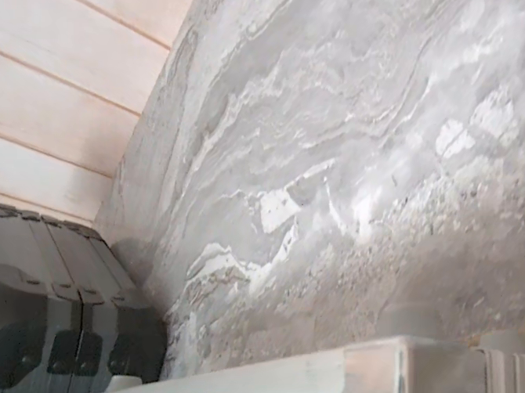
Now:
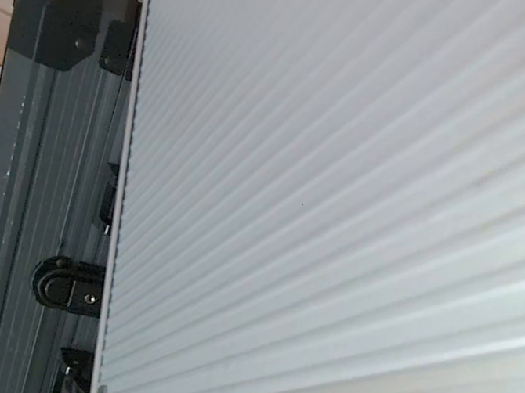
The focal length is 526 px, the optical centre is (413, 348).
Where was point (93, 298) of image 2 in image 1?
out of view
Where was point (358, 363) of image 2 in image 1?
out of view
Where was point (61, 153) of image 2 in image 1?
out of view
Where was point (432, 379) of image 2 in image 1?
out of view
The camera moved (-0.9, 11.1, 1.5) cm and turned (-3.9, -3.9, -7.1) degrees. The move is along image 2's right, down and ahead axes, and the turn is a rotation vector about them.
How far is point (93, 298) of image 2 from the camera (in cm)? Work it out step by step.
Match in image 1: out of view, so can't triangulate
Estimated depth ~ 33.3 cm
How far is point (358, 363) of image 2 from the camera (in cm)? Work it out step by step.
Match in image 1: out of view, so can't triangulate
Estimated depth ~ 7.2 cm
